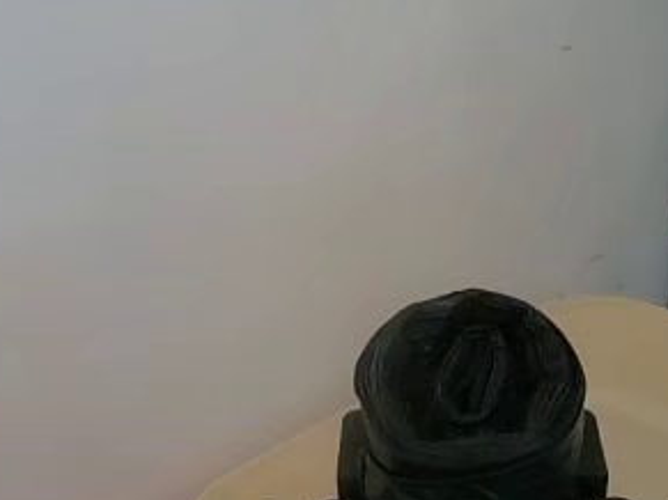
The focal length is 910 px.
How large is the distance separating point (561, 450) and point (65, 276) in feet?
1.036

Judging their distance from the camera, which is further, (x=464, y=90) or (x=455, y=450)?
(x=464, y=90)

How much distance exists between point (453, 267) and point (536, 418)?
452 mm

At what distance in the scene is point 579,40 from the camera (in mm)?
617

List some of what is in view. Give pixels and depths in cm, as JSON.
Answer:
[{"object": "garbage bag", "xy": [467, 375], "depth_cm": 14.9}]

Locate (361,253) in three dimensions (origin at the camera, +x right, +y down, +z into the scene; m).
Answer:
(0.017, 0.003, 0.535)

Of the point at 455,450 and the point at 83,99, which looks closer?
the point at 455,450

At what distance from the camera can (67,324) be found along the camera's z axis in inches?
16.63

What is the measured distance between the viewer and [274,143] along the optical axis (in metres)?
0.471

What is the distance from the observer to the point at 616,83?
665 millimetres

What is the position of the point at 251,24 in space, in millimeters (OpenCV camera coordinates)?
(-36, -102, 438)

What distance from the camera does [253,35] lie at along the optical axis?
442mm

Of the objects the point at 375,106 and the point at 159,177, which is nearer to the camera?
the point at 159,177

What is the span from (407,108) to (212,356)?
0.176m

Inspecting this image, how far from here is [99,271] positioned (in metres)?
0.428

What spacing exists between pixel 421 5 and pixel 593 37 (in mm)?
178

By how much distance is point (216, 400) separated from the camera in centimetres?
49.3

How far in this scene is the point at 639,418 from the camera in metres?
0.634
